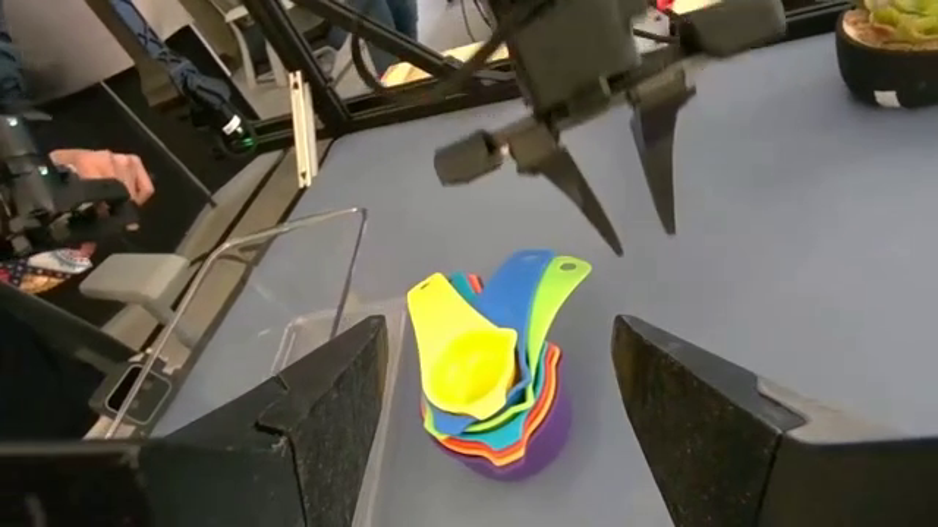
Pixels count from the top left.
| delta to the small potted plant at (x=887, y=30) (gripper frame) | 28.0 centimeters to the right, then 9.0 centimeters up, then 26.7 centimeters forward |
